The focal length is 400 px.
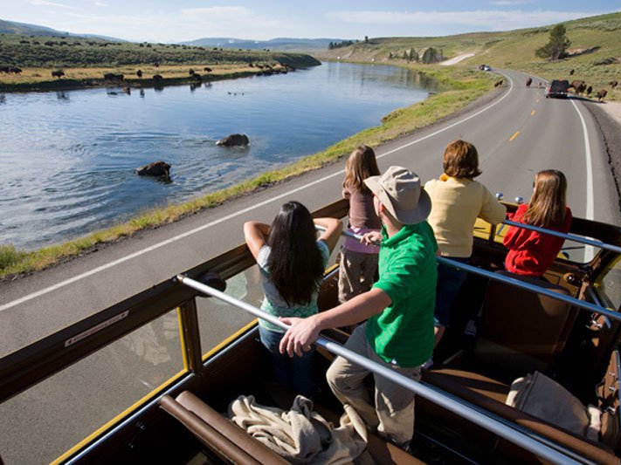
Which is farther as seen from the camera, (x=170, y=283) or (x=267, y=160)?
(x=267, y=160)

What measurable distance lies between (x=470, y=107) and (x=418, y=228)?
30.5 meters

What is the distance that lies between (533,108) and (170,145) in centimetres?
2436

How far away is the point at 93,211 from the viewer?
12961 mm

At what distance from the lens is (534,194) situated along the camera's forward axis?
3.65 metres

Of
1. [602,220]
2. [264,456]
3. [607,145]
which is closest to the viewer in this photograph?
[264,456]

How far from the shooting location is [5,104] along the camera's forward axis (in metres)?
32.1

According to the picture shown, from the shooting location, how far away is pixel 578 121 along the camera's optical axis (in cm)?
2320

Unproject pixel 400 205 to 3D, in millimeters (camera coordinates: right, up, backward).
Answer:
(463, 140, -2088)

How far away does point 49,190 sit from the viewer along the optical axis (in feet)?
49.0

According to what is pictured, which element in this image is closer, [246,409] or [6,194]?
[246,409]

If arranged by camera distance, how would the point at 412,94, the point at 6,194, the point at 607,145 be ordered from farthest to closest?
the point at 412,94
the point at 607,145
the point at 6,194

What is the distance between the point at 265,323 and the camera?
2746 mm

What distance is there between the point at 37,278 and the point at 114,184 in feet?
31.8

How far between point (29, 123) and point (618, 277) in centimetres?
3123

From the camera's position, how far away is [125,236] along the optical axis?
28.3ft

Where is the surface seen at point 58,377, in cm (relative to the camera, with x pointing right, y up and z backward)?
(-276, -159, -442)

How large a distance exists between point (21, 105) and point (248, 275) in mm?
37192

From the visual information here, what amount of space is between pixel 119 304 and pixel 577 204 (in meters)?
11.7

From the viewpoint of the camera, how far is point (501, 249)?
4.74 m

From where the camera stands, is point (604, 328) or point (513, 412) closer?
point (513, 412)

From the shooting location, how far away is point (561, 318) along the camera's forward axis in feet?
9.90

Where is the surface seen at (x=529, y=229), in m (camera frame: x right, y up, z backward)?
(1.88, 0.03, -3.49)
